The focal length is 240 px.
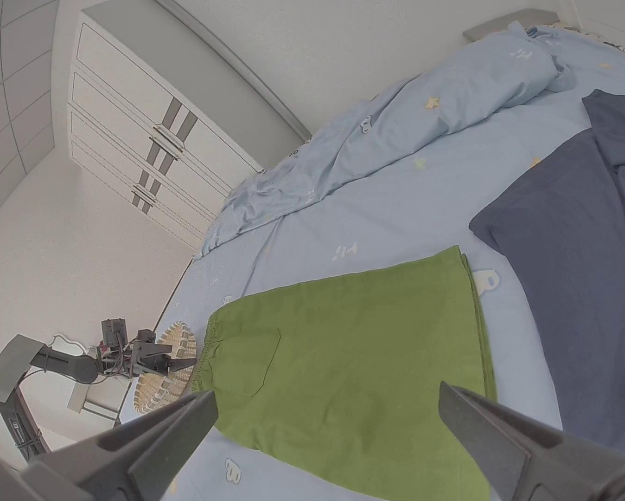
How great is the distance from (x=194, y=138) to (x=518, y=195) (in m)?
1.535

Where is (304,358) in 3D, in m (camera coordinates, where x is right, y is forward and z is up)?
(-0.011, 0.295, -0.140)

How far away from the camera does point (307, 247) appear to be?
0.519 m

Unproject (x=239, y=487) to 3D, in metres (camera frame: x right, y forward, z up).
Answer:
(-0.111, 0.244, -0.337)

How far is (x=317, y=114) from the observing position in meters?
1.514

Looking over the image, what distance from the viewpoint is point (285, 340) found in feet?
1.167

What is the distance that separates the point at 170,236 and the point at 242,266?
7.260 feet

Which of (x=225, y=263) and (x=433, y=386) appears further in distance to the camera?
(x=225, y=263)

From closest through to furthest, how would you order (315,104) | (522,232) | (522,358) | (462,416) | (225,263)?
(462,416) < (522,358) < (522,232) < (225,263) < (315,104)

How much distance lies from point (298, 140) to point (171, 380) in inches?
63.12

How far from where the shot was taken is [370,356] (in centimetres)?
24.1

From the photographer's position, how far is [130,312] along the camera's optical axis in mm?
2472

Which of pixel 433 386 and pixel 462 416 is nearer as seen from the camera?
pixel 462 416

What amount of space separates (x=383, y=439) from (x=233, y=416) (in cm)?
23.2

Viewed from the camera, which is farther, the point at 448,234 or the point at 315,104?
the point at 315,104

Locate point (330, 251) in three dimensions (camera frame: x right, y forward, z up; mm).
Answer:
(33, 452, -2)

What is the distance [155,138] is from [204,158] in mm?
380

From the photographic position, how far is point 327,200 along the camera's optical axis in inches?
23.47

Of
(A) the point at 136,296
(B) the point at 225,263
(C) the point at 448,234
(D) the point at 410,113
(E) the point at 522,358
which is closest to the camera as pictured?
(E) the point at 522,358

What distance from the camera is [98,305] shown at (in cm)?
232.9

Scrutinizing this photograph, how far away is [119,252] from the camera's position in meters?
2.360

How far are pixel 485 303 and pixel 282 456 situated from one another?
0.280 metres

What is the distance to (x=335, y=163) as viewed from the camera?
591 millimetres
